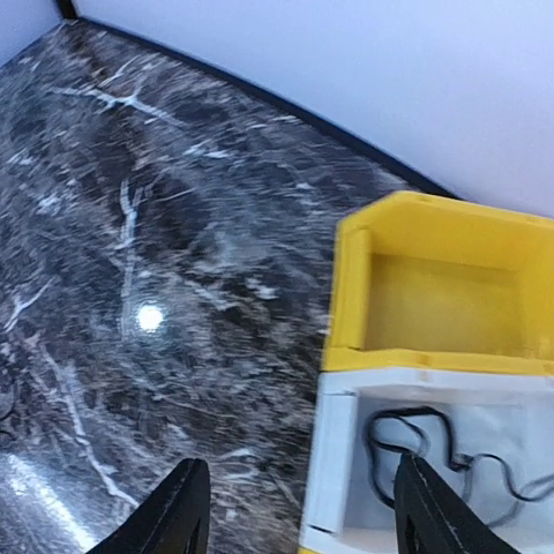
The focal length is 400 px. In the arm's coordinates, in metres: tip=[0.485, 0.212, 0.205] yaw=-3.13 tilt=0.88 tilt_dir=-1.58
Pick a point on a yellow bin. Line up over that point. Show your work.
Yellow bin: pixel (454, 285)
Spot straight below the gripper: (296, 459)
Error right in the image ≈ 0.133 m
Error up in the image ≈ 0.135 m
Image right, in the arm's axes = (cos(yaw), sin(yaw)) = (cos(-3.13), sin(-3.13)) = (-1.000, -0.012)
Image up, in the arm's axes = (-sin(yaw), cos(yaw)) = (0.012, -1.000)
Move = error right * image right + error up * image up = 0.133 * (-1.000, -0.012) + 0.135 * (0.012, -1.000) = (-0.131, -0.137) m
New position = tip + move = (0.485, 0.212) + (-0.131, -0.137) = (0.354, 0.075) m
Distance to move = sqrt((-0.131)^2 + (-0.137)^2) = 0.190 m
Already lined up (within 0.02 m)? 0.190 >= 0.02, so no
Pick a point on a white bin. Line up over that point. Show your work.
White bin: pixel (533, 421)
Spot straight below the gripper: (296, 459)
Error right in the image ≈ 0.183 m
Error up in the image ≈ 0.014 m
Image right, in the arm's axes = (cos(yaw), sin(yaw)) = (cos(-3.13), sin(-3.13)) = (-1.000, -0.012)
Image up, in the arm's axes = (-sin(yaw), cos(yaw)) = (0.012, -1.000)
Move = error right * image right + error up * image up = 0.183 * (-1.000, -0.012) + 0.014 * (0.012, -1.000) = (-0.183, -0.016) m
New position = tip + move = (0.485, 0.212) + (-0.183, -0.016) = (0.302, 0.196) m
Distance to move = sqrt((-0.183)^2 + (-0.016)^2) = 0.184 m
Already lined up (within 0.02 m)? 0.184 >= 0.02, so no
